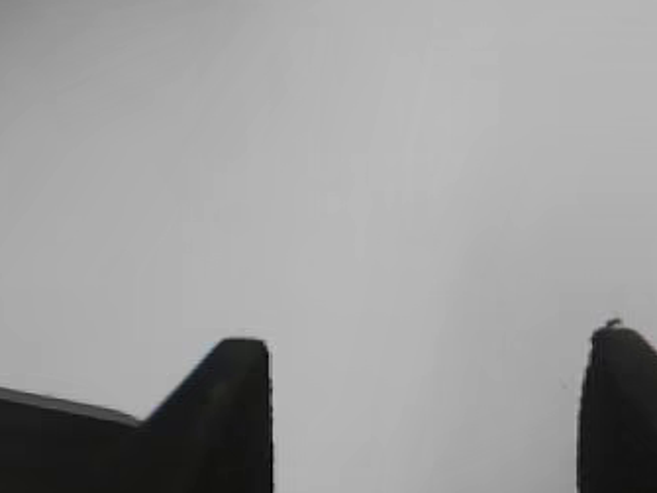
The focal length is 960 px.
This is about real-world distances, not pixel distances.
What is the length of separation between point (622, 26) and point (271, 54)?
0.535ft

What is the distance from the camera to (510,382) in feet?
1.19

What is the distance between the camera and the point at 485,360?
1.206 feet

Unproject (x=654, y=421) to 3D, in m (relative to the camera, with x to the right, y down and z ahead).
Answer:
(0.032, 0.017, 0.092)

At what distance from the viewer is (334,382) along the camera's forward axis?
369mm

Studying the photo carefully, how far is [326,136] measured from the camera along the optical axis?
16.54 inches

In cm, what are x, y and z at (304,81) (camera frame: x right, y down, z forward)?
(-1.1, -7.4, 43.5)

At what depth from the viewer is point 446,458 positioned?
352mm

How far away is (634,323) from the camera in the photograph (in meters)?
0.37

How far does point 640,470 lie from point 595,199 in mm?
315

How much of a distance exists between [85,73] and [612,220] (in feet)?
0.80

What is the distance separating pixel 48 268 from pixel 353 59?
0.519ft

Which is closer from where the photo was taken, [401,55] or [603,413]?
[603,413]

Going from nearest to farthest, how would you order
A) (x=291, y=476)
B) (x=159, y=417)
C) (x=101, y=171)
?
(x=159, y=417), (x=291, y=476), (x=101, y=171)

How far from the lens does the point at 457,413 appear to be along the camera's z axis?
0.36 meters

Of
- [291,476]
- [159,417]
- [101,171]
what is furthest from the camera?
[101,171]

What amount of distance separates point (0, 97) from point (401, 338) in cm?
21.1

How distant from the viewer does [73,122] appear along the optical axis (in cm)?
43.5

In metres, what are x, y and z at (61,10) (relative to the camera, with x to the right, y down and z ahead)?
(-0.123, -0.110, 0.465)

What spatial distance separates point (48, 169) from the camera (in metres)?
0.42

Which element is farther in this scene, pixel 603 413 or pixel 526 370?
pixel 526 370

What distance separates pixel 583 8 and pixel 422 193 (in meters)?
0.12

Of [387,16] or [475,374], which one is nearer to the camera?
[475,374]
